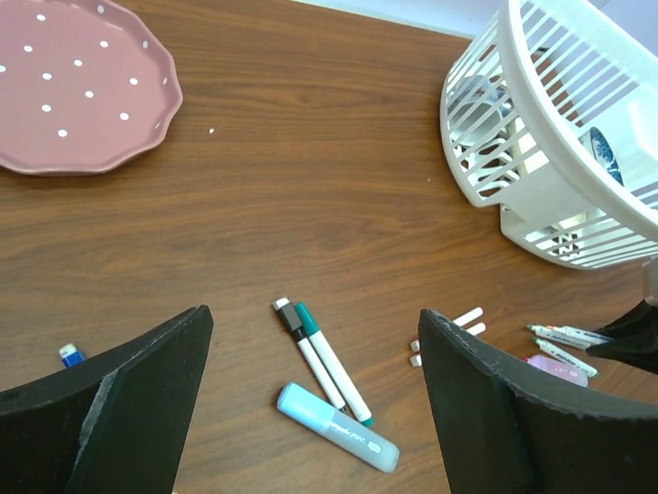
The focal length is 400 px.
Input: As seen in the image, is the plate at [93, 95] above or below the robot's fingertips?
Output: above
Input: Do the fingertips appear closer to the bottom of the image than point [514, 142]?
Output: yes
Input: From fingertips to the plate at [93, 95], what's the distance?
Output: 32.0 centimeters
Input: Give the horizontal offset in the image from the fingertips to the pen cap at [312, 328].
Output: 1.2 centimeters left
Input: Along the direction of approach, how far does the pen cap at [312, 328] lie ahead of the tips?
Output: 10.3 centimeters
